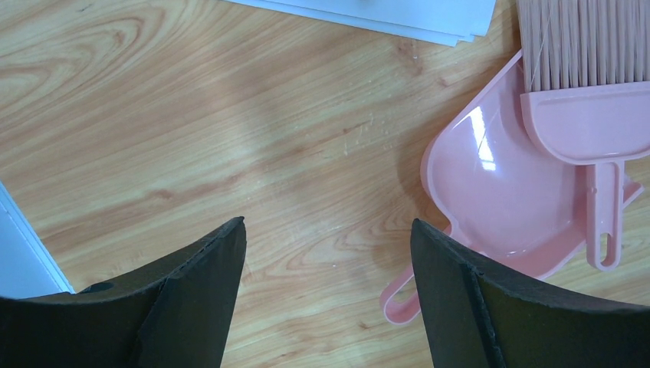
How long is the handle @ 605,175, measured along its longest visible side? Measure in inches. Lengthwise, the handle @ 605,175 comes in at around 3.1 inches.
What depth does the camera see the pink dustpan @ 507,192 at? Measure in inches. The depth of the pink dustpan @ 507,192 is 10.0 inches.
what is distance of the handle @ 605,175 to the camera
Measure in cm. From the viewpoint of this photo, the handle @ 605,175 is 23.1 centimetres away.
